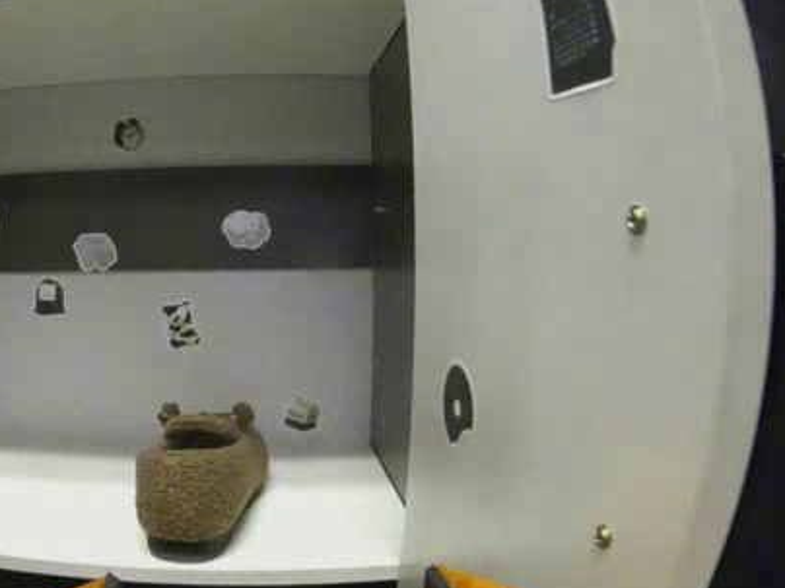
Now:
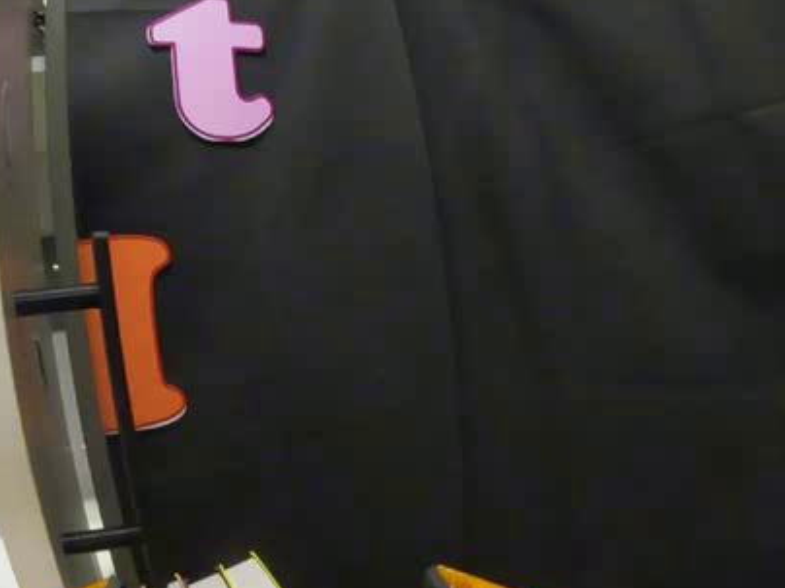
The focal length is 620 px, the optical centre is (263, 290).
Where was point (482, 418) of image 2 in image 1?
hidden
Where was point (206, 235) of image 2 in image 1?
hidden
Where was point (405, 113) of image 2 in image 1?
hidden
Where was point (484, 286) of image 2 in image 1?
hidden
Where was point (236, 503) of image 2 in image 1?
hidden
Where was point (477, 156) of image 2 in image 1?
hidden
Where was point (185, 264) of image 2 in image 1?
hidden
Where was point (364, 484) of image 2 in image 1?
hidden
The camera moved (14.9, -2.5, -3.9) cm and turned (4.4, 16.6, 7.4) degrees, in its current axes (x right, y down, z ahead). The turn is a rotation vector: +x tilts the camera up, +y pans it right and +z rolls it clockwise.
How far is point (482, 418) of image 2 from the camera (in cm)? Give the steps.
Same point in image 1: hidden, so can't triangulate
Estimated depth ≈ 102.7 cm
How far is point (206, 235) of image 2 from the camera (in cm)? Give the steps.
Same point in image 1: hidden, so can't triangulate
Estimated depth ≈ 95.8 cm
